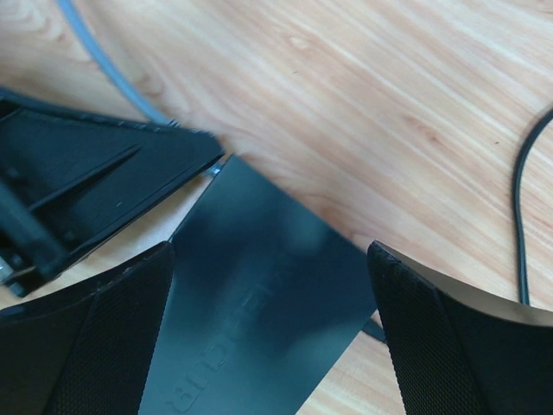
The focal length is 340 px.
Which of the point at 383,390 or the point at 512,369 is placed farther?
the point at 383,390

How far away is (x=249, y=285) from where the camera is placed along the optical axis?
0.15 m

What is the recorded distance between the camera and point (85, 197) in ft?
0.42

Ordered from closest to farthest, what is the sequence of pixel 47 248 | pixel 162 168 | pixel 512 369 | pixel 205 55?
1. pixel 512 369
2. pixel 47 248
3. pixel 162 168
4. pixel 205 55

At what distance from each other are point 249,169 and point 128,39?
0.310 ft

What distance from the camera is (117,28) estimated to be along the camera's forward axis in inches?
6.59

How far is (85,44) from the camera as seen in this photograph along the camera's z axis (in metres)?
0.17

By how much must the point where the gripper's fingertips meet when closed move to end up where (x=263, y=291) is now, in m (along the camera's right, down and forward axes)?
(-0.003, 0.020, 0.006)

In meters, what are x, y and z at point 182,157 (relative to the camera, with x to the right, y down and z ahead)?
(-0.039, -0.021, 0.147)

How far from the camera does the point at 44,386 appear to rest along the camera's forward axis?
0.07 meters

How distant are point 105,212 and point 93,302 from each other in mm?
54

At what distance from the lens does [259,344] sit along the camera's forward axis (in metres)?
0.16

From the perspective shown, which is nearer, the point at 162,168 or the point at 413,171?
the point at 162,168

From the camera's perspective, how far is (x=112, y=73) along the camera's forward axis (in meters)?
0.17

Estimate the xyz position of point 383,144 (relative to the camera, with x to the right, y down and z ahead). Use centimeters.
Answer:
(5.9, -3.3, 17.8)

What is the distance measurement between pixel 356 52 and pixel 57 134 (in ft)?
0.48

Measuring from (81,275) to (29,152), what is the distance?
0.08 meters

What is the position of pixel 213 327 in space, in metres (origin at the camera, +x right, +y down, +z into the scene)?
(-0.027, 0.057, 0.156)

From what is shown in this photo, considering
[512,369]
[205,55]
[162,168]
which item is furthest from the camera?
[205,55]

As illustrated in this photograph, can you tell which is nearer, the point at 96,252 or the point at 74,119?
the point at 74,119

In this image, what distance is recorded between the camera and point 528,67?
0.585 ft

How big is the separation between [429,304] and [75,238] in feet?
0.40

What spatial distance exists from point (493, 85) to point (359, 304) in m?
0.14

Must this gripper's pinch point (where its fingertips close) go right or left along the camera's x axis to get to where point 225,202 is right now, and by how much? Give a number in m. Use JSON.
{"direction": "left", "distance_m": 0.020}

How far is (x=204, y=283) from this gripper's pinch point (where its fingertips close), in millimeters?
34

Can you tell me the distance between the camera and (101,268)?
0.18 metres

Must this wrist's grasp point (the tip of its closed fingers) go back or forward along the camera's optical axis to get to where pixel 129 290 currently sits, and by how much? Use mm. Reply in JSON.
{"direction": "back", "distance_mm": 46}
